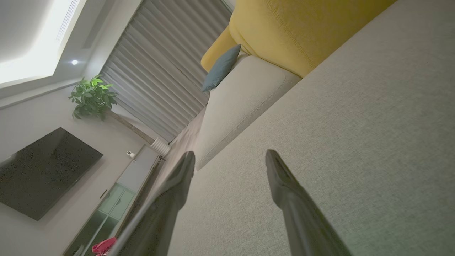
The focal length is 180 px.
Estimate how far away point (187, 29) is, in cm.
327.4
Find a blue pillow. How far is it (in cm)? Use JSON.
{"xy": [220, 70], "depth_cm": 165.8}
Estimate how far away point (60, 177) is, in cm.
216.8
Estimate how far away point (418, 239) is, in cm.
12.2
